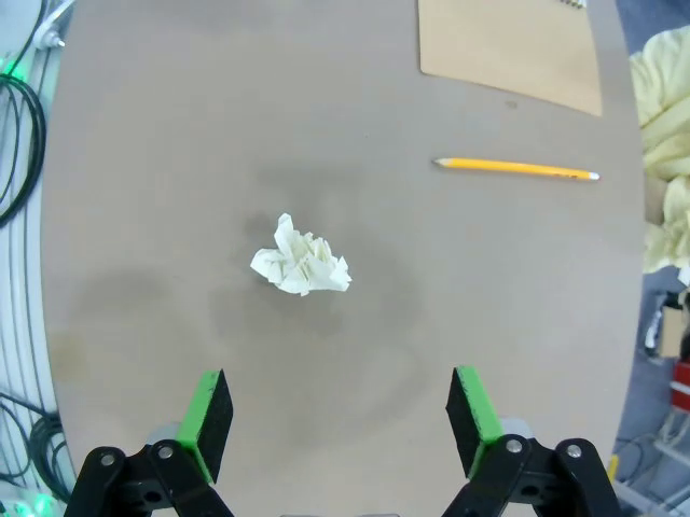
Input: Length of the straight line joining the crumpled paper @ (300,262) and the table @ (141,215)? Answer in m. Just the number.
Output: 0.130
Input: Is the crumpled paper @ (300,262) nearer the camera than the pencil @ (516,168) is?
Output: Yes
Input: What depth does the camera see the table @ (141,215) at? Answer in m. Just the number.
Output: 0.270
